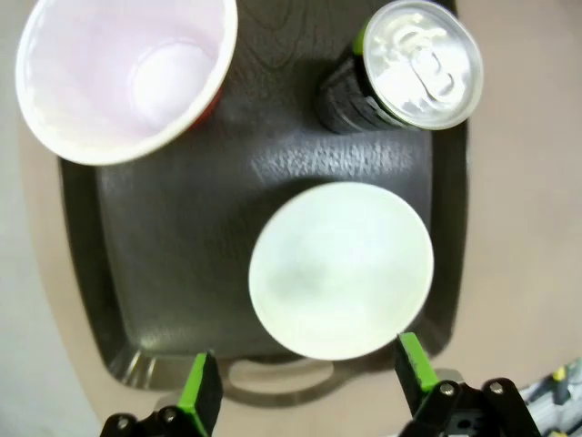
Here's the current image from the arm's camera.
Point (493, 64) lies at roughly 22 centimetres from the camera.
Along the camera's viewing axis, point (129, 291) is 23 centimetres out.
The photo places point (565, 220) at a depth of 26 centimetres.
The distance of point (407, 228) from point (282, 199) is about 9 centimetres.
